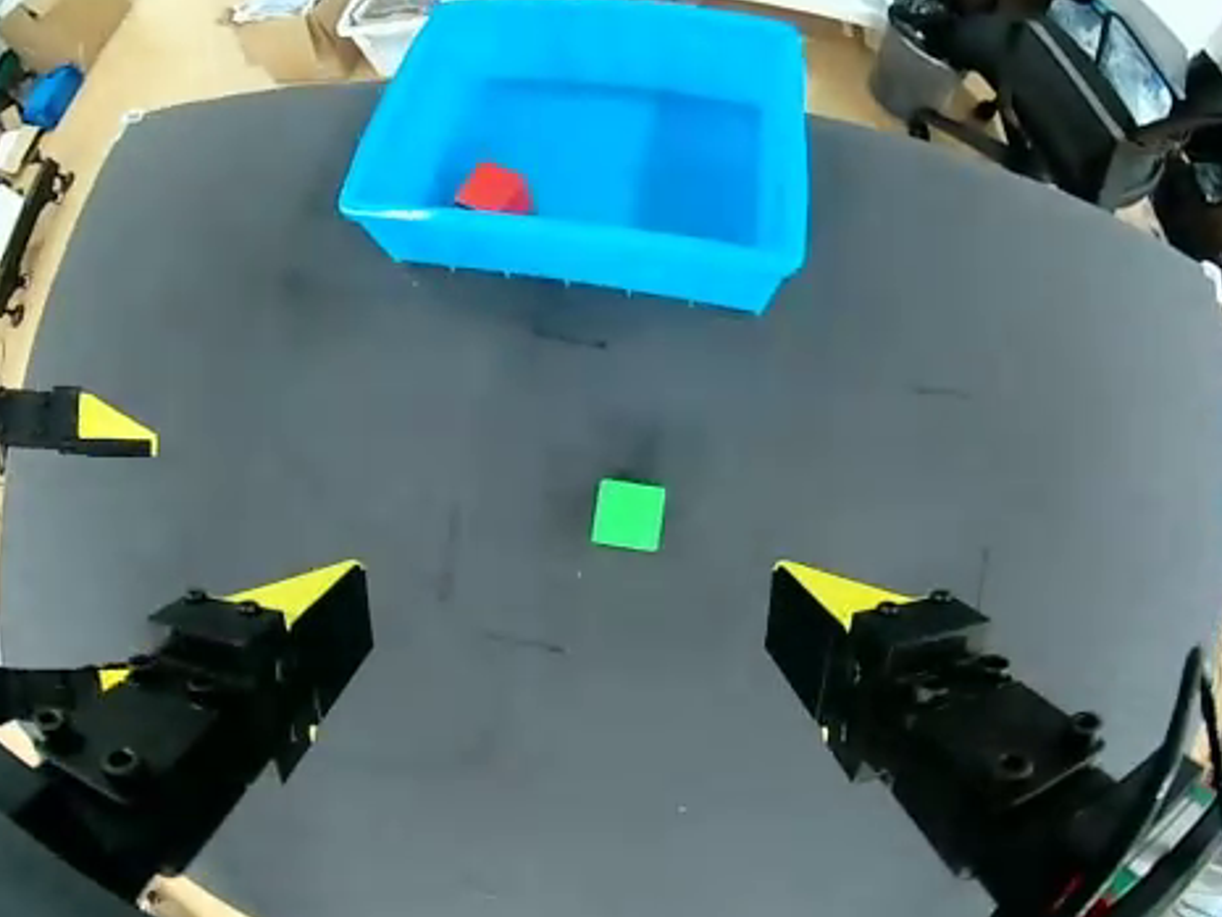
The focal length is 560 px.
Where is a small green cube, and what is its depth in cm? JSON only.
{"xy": [626, 511], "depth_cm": 24.2}
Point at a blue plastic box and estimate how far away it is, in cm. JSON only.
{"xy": [650, 119], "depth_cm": 32.5}
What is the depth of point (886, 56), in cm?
102.7
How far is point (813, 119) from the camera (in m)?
0.320
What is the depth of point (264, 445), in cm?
29.3
